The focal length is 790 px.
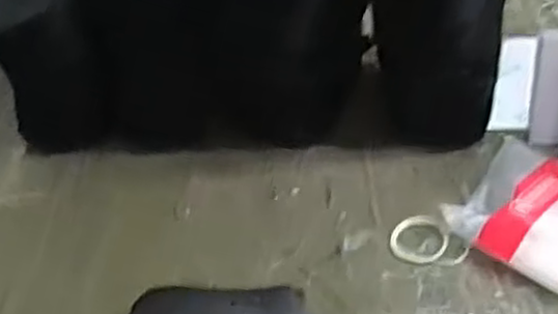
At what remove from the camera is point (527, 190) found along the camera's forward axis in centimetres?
55.8

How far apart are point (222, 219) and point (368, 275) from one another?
0.12m

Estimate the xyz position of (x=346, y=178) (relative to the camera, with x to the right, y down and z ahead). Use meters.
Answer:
(0.053, 0.017, 0.628)

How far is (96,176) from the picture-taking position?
640mm

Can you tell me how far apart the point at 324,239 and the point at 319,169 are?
7.6 cm

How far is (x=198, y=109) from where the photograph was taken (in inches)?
25.05

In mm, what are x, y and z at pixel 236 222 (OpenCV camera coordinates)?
(-32, 50, 596)

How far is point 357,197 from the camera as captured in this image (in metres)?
0.61

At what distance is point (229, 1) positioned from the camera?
587 millimetres

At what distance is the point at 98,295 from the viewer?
550 millimetres

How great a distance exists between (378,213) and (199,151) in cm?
15.7

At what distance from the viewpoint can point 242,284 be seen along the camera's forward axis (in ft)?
1.81

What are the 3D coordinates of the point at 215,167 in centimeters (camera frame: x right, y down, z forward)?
(-5.2, 0.9, 64.0)

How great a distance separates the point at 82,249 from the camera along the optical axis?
58.2 cm

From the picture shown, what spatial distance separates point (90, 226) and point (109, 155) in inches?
2.96

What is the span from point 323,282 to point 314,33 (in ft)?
0.60

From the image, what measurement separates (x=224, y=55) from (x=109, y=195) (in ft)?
0.47

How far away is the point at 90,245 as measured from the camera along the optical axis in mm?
584
